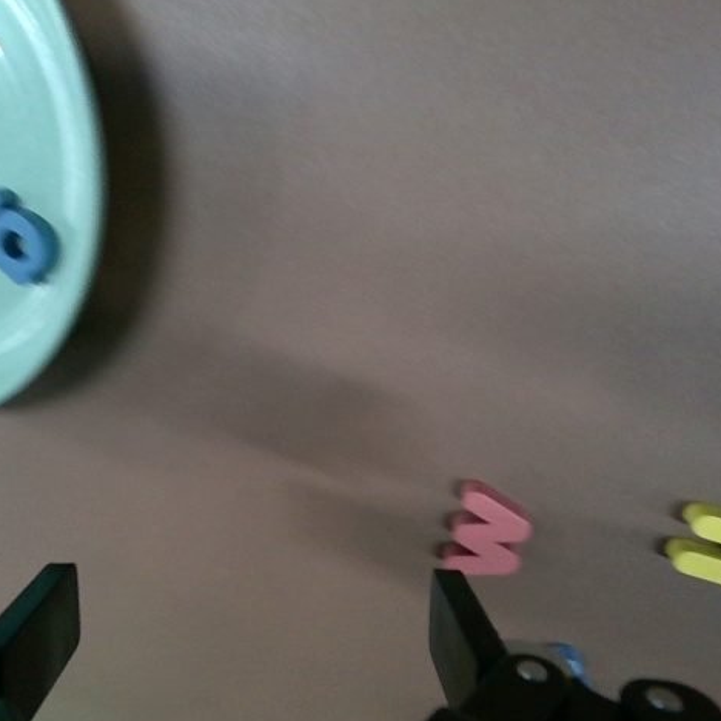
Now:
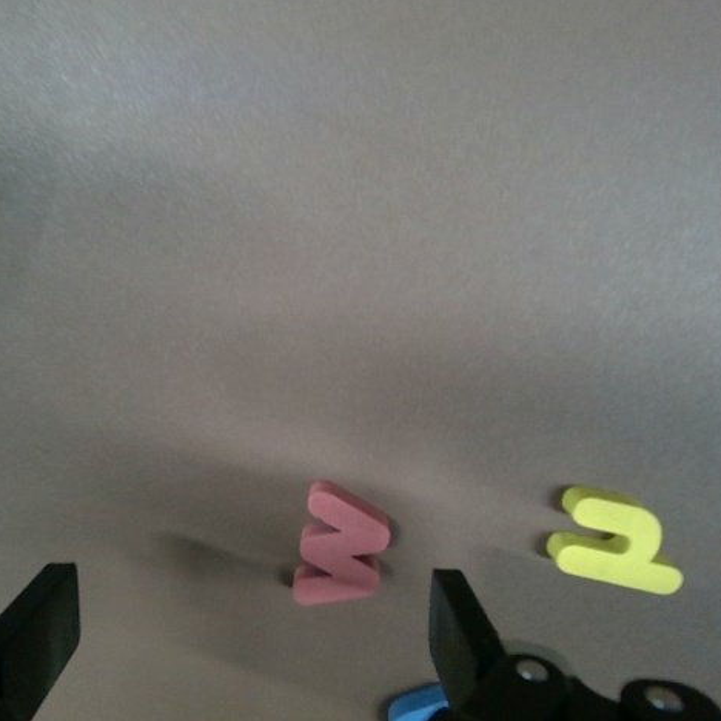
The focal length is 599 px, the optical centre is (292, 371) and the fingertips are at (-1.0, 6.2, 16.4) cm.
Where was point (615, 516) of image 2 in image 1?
out of view
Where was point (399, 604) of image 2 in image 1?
[533, 582]
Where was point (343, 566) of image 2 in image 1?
[488, 549]
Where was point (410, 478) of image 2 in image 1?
[551, 485]
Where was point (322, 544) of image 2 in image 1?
[472, 531]
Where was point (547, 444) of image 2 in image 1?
[675, 467]
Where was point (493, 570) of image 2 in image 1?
[615, 564]
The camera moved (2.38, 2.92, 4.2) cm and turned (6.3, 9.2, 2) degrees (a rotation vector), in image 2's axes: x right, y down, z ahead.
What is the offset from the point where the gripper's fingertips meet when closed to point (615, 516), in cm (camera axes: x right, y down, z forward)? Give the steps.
Same point in image 1: out of view, so can't triangulate
Depth ≈ 15.8 cm
Right of the camera = (x − centre x) × depth ÷ focal length = (615 − 292) × 15.8 ÷ 599 = 8.5 cm
Down from the camera = (y − centre y) × depth ÷ focal length = (516 − 371) × 15.8 ÷ 599 = 3.8 cm
From the fingertips = (right, down, depth) − fingertips = (8.5, 3.8, 15.8) − (-1.0, 6.2, 16.4) = (9.5, -2.4, -0.6) cm
Between the fingers? no
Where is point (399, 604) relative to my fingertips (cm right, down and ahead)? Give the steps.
Same point in image 1: (533, 582)
Lens distortion: small
With the camera's turn undone = (533, 582) rotated by (-6.3, -9.2, -2) degrees = (443, 639)
Disparity in x = 443 − 399 = 44 px
Pixels from centre = 443 − 292 = 151 px
Depth = (focal length × move right − pixels from centre × move ahead) ÷ disparity = (599 × 2.38 − 151 × 4.2) ÷ 44 = (1425.62 − 634.2) ÷ 44 = 791.42 ÷ 44 = 18.0 cm
Right of the camera = (x − centre x) × depth ÷ focal length = (399 − 292) × 18.0 ÷ 599 = 3.2 cm
Down from the camera = (y − centre y) × depth ÷ focal length = (604 − 371) × 18.0 ÷ 599 = 7.0 cm
From the fingertips = (right, down, depth) − fingertips = (3.2, 7.0, 18.0) − (-1.0, 6.2, 16.4) = (4.2, 0.8, 1.6) cm
Between the fingers? no
